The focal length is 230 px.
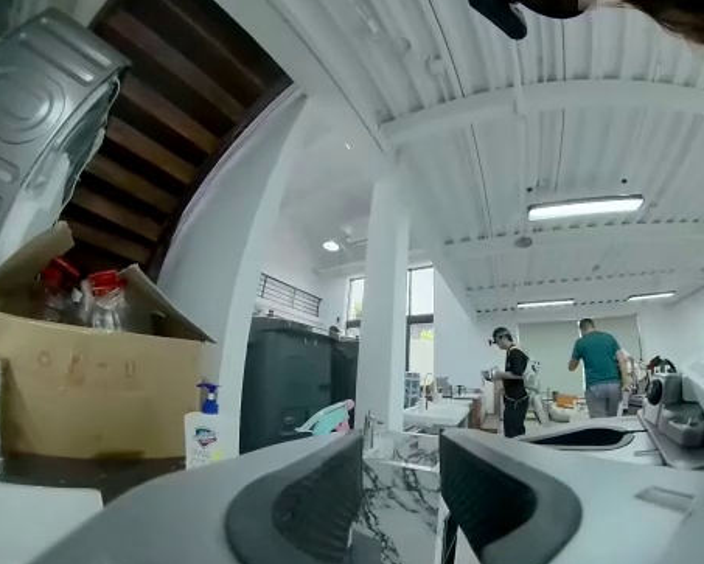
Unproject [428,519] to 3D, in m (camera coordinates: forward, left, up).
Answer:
(0.460, -0.199, -0.708)

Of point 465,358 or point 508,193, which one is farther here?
point 465,358

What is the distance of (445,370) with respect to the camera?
15.658ft

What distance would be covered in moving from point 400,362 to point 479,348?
4.194 meters

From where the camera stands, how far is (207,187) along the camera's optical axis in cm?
192.7

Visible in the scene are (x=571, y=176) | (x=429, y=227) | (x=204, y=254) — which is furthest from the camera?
(x=429, y=227)

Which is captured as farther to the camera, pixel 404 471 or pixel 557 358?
pixel 557 358

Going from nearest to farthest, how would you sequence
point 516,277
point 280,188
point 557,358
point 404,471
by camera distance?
point 404,471 → point 280,188 → point 516,277 → point 557,358

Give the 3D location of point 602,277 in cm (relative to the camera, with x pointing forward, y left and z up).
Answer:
(290.9, -457.0, 28.8)

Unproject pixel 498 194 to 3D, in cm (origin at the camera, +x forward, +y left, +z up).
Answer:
(209.9, -145.6, 95.3)

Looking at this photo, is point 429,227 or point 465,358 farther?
point 465,358

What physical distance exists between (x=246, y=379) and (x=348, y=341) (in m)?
0.782

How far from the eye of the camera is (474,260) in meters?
3.373

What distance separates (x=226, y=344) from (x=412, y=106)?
1889 mm

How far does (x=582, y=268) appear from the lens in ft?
9.387

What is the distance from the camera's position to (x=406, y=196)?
190.6 centimetres

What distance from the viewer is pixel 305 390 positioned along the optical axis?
1.146 metres

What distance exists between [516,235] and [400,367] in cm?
244.8

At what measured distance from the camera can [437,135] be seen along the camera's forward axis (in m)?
1.703

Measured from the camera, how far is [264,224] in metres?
1.010

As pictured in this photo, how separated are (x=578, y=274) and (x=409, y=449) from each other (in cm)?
443.6

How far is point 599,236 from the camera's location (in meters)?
1.983

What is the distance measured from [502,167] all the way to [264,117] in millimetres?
2041
